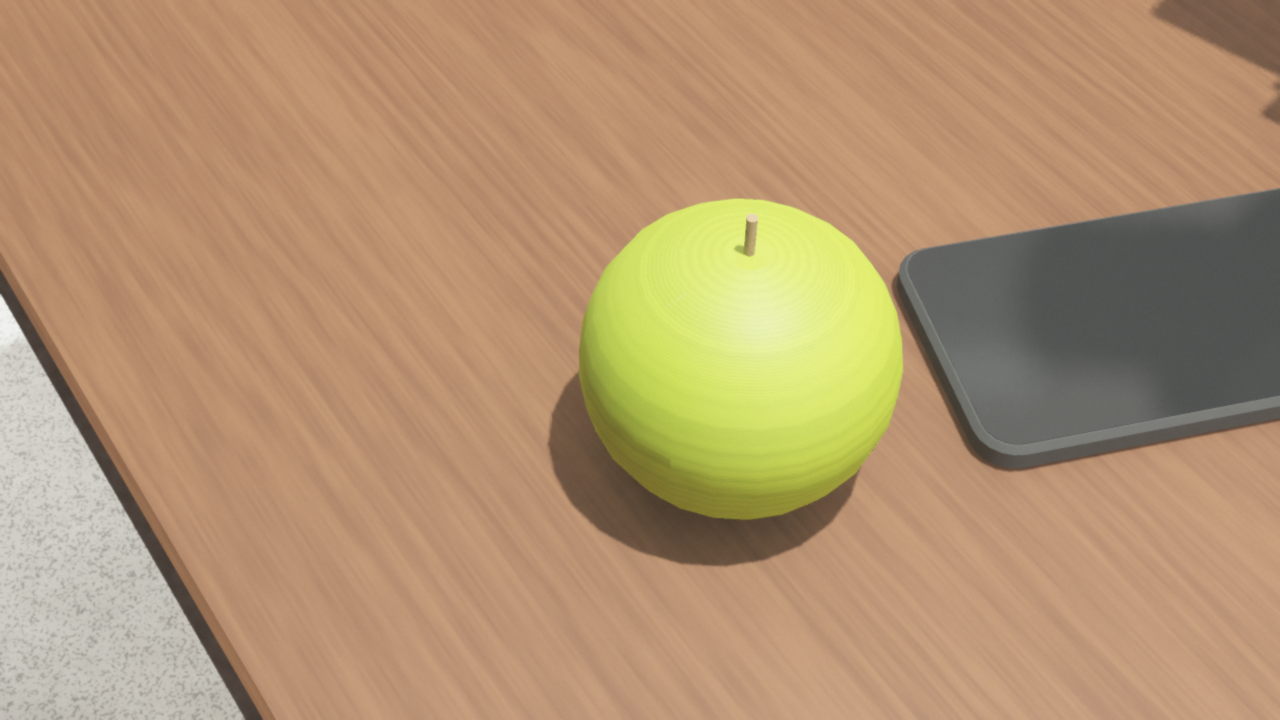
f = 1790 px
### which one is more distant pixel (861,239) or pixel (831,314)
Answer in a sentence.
Pixel (861,239) is the more distant one.

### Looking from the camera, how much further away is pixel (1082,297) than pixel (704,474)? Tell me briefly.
Just about 7.5 cm.

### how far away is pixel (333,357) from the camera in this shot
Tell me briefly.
About 44.7 cm from the camera.

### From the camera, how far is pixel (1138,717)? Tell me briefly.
38.3 cm.

